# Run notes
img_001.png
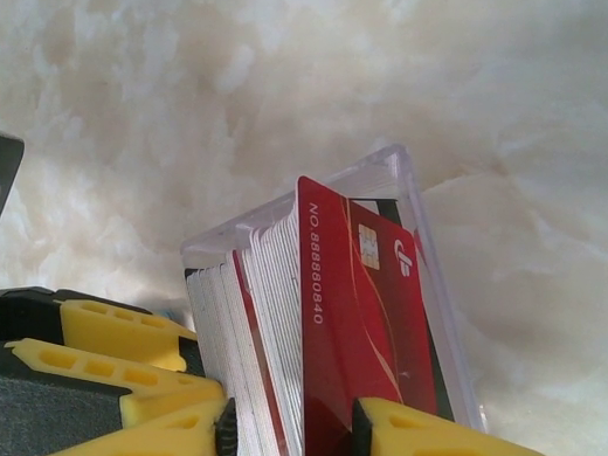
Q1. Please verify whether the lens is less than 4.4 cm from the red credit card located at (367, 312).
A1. No.

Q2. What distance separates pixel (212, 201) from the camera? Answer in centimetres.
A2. 22.7

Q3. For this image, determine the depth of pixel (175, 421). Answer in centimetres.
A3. 7.8

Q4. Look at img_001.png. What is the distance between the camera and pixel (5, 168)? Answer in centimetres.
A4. 14.6

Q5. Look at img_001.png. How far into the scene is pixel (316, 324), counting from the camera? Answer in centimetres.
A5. 9.4

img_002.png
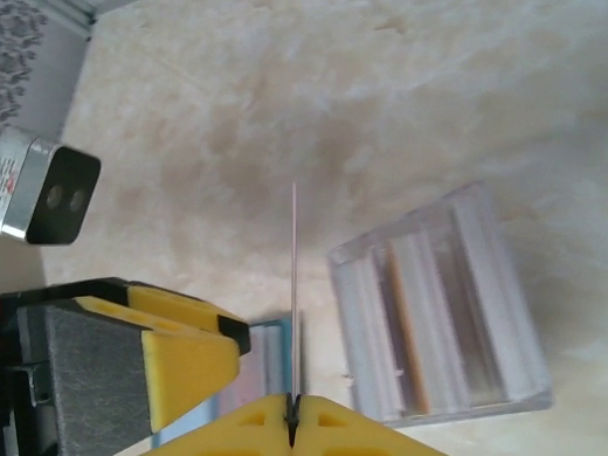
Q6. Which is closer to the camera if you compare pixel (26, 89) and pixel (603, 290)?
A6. pixel (603, 290)

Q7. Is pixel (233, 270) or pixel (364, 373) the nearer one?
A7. pixel (364, 373)

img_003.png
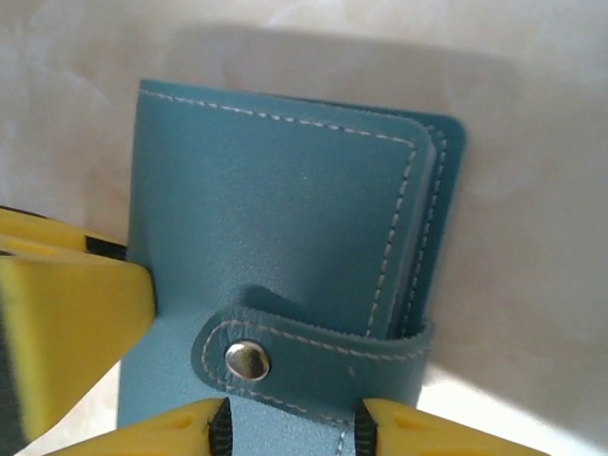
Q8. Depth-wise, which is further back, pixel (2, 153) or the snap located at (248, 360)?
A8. pixel (2, 153)

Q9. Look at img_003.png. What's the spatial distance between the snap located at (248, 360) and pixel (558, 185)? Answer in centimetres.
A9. 7.3

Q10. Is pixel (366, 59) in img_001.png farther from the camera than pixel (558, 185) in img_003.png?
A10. Yes.

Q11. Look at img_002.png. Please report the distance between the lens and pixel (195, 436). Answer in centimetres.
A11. 7.1

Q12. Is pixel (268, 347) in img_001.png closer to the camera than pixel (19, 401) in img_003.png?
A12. No.

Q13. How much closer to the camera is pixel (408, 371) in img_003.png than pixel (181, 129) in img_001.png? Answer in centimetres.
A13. 14.3

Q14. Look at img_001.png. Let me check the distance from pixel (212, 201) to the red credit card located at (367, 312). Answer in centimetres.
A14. 13.6

